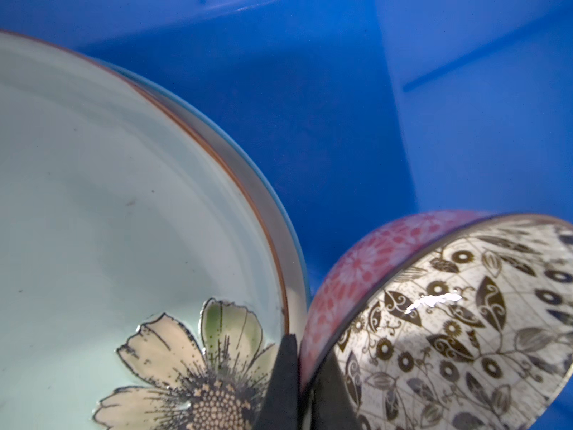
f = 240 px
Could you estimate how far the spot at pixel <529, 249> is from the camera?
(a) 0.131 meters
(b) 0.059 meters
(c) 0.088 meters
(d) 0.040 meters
c
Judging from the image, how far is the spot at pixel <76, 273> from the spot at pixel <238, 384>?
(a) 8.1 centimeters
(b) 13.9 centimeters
a
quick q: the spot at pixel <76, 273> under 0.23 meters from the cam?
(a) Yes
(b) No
a
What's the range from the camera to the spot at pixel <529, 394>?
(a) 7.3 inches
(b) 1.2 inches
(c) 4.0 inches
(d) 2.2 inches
c
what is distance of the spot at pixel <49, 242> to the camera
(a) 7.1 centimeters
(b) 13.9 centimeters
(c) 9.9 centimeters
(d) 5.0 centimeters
c
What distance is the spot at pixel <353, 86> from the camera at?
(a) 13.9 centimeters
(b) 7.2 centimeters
a
